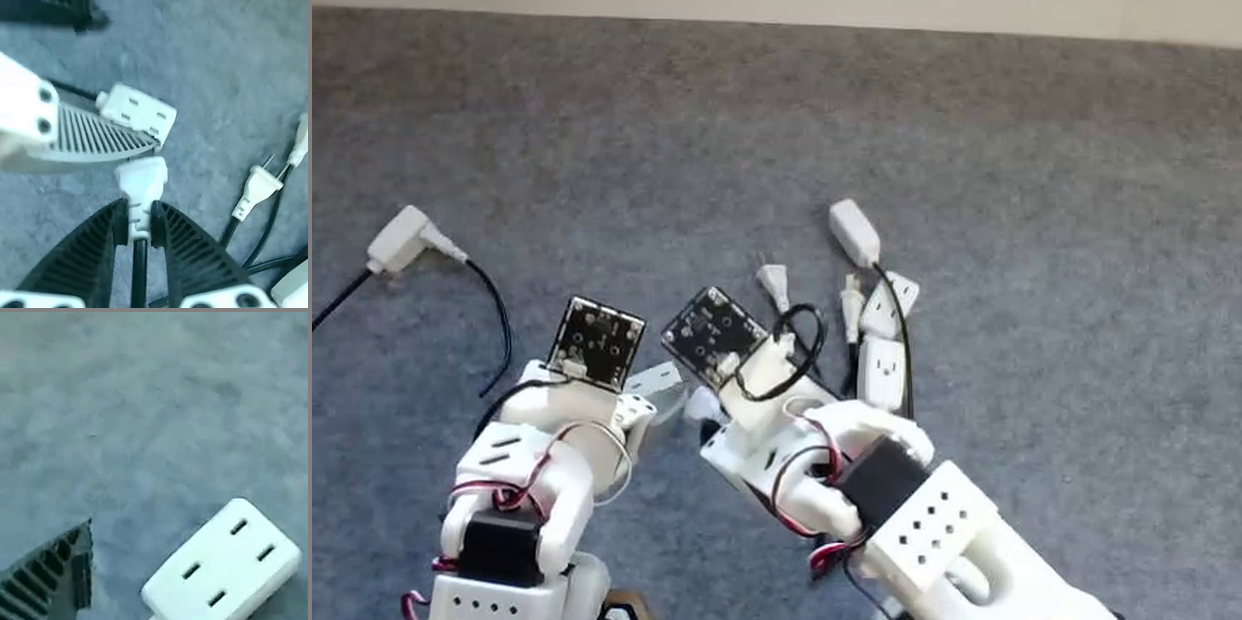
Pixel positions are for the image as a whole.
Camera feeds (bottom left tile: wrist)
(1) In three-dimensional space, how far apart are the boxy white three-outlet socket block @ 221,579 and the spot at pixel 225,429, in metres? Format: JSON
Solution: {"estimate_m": 0.059}
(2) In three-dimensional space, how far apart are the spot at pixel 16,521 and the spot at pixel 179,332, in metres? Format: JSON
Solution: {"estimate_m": 0.100}
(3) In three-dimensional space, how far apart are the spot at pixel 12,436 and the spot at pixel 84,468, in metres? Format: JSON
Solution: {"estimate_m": 0.036}
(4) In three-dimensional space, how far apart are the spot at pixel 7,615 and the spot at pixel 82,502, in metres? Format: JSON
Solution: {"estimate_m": 0.105}
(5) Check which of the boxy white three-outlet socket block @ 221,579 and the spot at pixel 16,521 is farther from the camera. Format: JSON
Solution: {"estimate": "spot at pixel 16,521"}
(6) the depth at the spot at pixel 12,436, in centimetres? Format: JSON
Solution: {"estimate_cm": 21.7}
